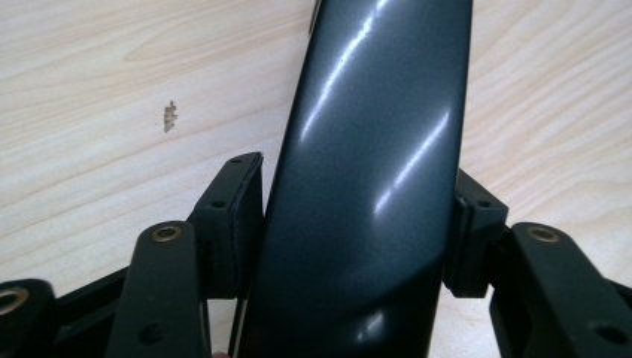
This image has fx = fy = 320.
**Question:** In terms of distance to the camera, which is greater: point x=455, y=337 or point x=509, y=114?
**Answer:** Point x=509, y=114

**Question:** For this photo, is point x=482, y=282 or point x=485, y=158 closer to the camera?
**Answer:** Point x=482, y=282

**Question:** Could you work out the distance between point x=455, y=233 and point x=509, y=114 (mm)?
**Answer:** 117 mm

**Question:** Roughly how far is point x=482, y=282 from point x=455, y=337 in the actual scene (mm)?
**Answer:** 64 mm

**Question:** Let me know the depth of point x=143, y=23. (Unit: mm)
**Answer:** 163 mm

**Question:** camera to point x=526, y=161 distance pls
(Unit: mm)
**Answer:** 158 mm

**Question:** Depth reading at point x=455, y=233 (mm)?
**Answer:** 81 mm

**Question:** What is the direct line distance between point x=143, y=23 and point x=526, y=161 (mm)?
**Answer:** 204 mm

